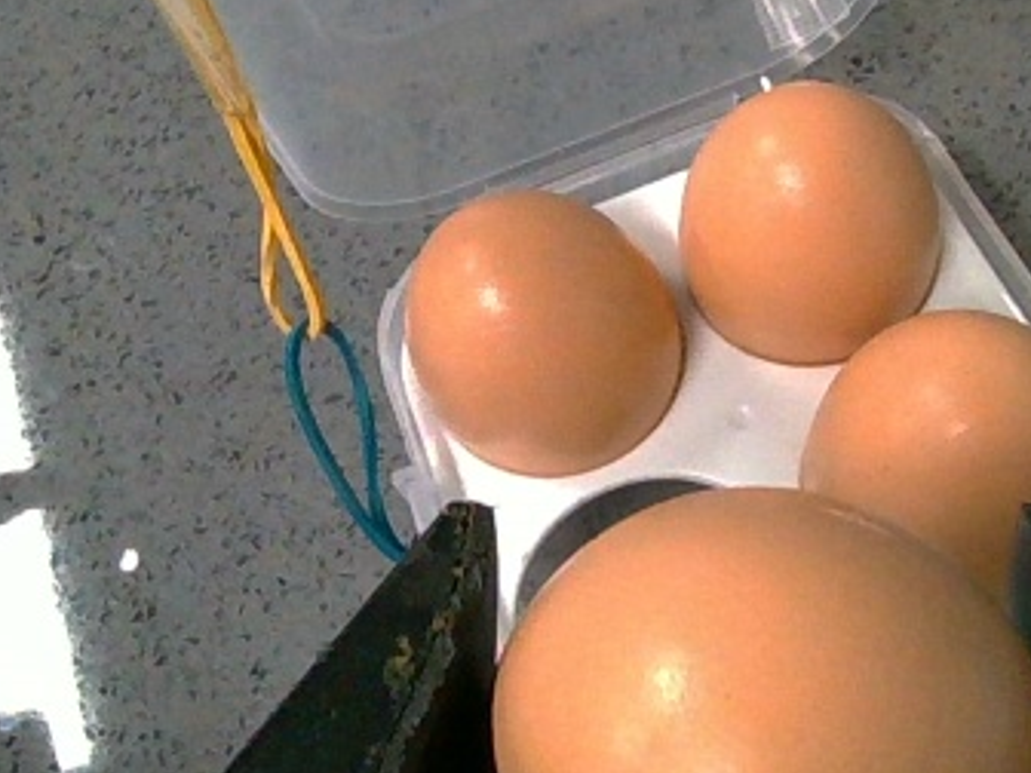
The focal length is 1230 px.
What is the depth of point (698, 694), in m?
0.07
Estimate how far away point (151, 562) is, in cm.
22.3
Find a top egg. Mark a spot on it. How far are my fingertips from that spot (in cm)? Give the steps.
Where the fingertips would meet: at (724, 547), depth ≈ 10.0 cm
Top egg: at (814, 203), depth ≈ 17.8 cm
Forward = object depth - fingertip depth = 17.8 - 10.0 = 7.8 cm
Right of the fingertips ≈ 1.9 cm
Down from the fingertips ≈ -3.2 cm
Total distance = √(forward² + right² + down²) = √(7.8² + 1.9² + (-3.2)²) = 8.6 cm
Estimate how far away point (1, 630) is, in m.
0.22
